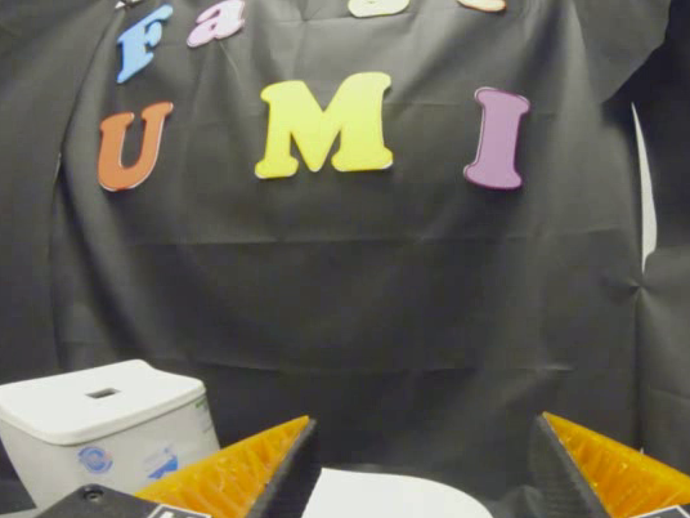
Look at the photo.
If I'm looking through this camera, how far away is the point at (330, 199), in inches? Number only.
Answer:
43.4
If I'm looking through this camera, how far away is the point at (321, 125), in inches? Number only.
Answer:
43.6
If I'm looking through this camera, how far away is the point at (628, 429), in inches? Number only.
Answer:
29.9
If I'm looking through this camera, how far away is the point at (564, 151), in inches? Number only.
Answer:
35.9
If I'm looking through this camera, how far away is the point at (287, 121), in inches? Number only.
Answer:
44.7
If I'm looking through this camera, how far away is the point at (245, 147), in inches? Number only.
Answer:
46.2
